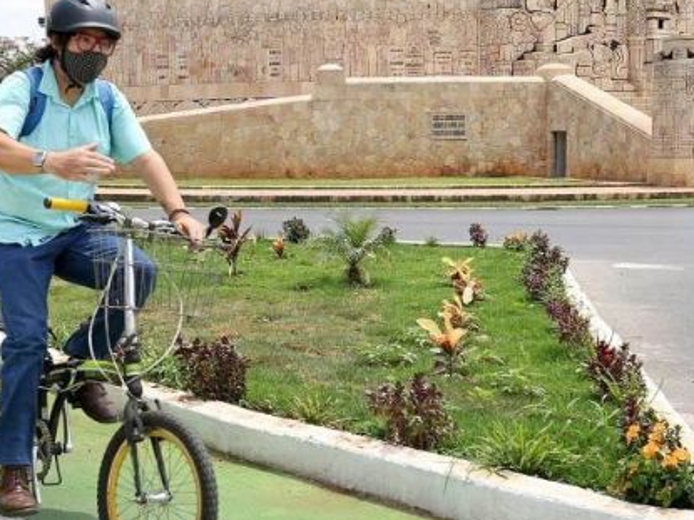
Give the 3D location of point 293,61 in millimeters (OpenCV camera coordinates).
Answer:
(-1650, -6120, 31869)

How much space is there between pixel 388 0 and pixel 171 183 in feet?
94.3

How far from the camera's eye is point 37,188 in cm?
370

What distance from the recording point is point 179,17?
108 ft

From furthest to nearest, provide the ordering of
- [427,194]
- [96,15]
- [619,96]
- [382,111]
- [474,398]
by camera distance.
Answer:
[619,96]
[382,111]
[427,194]
[474,398]
[96,15]

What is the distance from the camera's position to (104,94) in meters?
3.92

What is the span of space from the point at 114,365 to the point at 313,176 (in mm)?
21874

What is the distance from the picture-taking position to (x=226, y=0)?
1270 inches

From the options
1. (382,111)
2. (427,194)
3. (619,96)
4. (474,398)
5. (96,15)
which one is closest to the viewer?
(96,15)

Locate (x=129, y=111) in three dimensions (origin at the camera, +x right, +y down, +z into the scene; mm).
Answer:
(-856, -586, 4065)

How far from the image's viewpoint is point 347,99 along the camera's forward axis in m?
25.0

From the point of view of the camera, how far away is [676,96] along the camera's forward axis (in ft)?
69.7

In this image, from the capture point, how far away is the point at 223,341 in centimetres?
534

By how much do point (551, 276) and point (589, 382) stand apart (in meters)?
3.34

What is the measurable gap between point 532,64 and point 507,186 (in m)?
10.8

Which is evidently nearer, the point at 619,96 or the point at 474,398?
the point at 474,398

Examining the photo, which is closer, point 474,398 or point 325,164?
point 474,398

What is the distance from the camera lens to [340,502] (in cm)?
430

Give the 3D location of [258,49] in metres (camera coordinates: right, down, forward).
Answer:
(-2.75, -6.52, 32.03)

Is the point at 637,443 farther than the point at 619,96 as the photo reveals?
No

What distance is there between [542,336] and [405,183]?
16834 mm

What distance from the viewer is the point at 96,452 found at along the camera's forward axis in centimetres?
501

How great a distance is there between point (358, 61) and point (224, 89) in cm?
430
